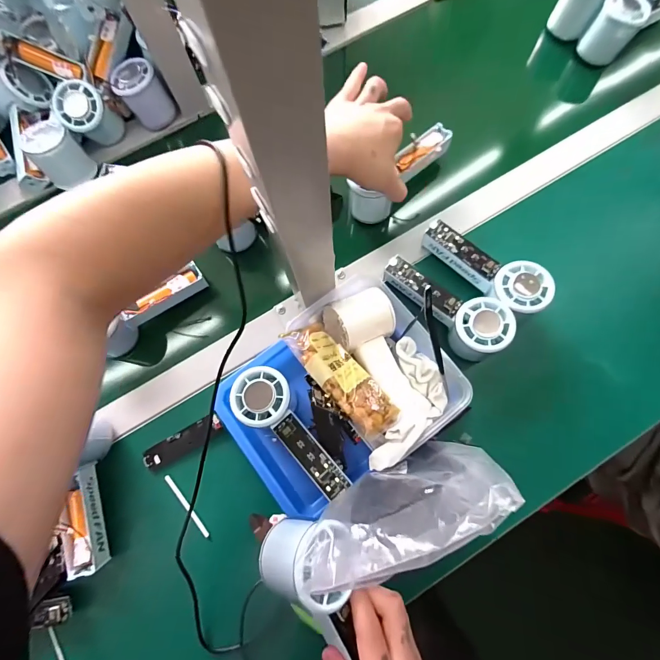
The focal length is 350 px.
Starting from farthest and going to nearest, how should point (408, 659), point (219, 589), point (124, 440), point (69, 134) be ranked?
1. point (69, 134)
2. point (124, 440)
3. point (219, 589)
4. point (408, 659)

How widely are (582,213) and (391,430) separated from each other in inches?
15.56

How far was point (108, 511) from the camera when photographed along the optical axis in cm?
36.3

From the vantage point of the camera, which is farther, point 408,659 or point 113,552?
point 113,552

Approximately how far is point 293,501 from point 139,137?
21.02 inches

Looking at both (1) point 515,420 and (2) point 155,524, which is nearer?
(2) point 155,524

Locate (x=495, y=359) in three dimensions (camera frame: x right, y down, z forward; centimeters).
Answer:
(25.0, 4.4, 52.4)

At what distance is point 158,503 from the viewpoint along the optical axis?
374 millimetres

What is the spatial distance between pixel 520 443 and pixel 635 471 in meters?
0.16

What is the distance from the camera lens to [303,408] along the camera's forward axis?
0.39 metres

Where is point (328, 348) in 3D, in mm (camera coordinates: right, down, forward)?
(-2, 18, 341)

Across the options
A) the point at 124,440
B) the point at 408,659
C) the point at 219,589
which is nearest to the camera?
the point at 408,659

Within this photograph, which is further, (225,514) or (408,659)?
(225,514)

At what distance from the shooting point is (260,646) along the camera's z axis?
34.0 cm

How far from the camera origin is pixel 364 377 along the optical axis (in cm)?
33.0

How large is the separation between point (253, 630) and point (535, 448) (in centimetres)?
40.3

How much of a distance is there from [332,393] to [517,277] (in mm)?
227

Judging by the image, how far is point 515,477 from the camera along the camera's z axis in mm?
489

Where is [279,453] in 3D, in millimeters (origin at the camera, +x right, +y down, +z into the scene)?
(-54, 133, 378)

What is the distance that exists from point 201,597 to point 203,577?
0.02 metres

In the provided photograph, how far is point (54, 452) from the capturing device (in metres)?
0.18

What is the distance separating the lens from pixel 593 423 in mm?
424

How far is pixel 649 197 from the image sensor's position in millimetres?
435
